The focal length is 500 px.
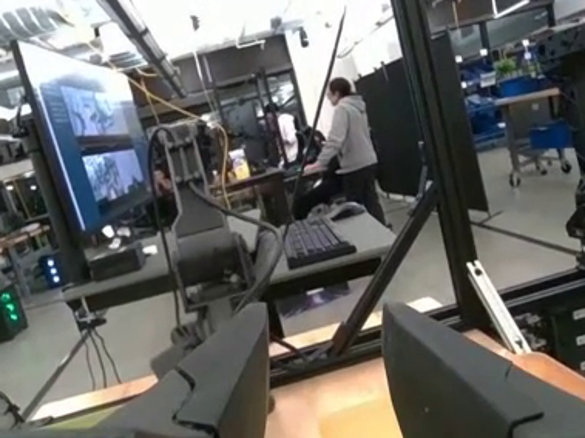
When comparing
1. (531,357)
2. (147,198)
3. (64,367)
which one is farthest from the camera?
(64,367)

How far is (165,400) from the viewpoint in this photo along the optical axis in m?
0.065

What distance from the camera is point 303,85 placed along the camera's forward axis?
5.333 m

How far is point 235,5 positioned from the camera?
5109mm

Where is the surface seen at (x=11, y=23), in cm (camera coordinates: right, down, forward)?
(-230.4, -159.9, 402.1)

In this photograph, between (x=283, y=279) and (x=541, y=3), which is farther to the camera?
(x=541, y=3)

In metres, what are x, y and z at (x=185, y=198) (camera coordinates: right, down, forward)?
(-0.125, -0.024, 0.581)

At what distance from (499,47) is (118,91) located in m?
4.827

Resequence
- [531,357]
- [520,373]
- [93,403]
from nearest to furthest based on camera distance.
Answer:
[520,373]
[531,357]
[93,403]

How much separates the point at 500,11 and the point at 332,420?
18.391ft

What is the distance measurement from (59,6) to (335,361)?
4.161 meters

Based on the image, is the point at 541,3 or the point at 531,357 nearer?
the point at 531,357

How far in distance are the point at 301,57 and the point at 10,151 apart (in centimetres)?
330.5

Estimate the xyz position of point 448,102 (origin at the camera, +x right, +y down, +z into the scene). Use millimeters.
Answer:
(226, -170, 742)

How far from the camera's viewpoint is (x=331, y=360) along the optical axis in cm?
75.0

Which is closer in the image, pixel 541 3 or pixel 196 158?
pixel 196 158

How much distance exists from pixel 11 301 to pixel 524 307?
198.35 inches

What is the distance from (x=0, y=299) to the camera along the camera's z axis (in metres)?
4.634

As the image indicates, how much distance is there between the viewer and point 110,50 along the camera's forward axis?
4.955m

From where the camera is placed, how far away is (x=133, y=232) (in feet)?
4.269

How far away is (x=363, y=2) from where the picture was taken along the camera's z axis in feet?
15.990

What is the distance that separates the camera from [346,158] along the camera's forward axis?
3499 millimetres

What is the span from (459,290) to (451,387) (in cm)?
73.0
